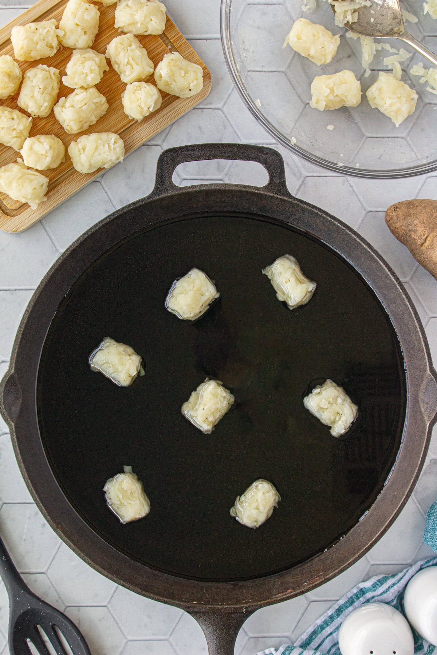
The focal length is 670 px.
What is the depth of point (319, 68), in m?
0.505
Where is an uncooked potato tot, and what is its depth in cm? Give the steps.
Location: (96, 151)
Edge pixels: (71, 157), (123, 145)
Size in the image = sqrt((123 - 71)**2 + (157 - 145)**2) = 53 px
Physical size ~ 4.2 cm
Distance = focal length * physical size / size in the image = 670 * 4.2 / 53 = 53.1 cm
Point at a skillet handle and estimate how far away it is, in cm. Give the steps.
Location: (220, 153)
Edge pixels: (157, 164), (283, 163)
Size in the image = sqrt((283 - 157)**2 + (164 - 163)**2) = 126 px
Physical size ~ 9.2 cm
Distance = focal length * physical size / size in the image = 670 * 9.2 / 126 = 48.9 cm
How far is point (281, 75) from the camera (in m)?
0.509
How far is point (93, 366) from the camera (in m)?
0.529
